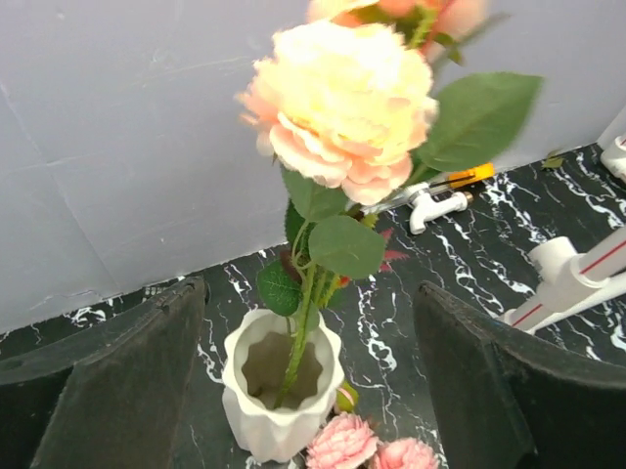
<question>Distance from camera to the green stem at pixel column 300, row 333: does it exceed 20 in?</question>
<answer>No.</answer>
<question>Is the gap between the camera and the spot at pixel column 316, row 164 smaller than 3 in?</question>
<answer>No.</answer>
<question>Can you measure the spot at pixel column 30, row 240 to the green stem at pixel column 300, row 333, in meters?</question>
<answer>They're about 0.279 m apart.</answer>
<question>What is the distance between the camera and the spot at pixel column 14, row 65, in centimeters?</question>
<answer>That's 25.5 cm.</answer>
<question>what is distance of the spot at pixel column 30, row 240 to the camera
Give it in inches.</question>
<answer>14.7 in or so.</answer>
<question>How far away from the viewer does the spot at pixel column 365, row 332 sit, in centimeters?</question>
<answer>Approximately 50.7 cm.</answer>
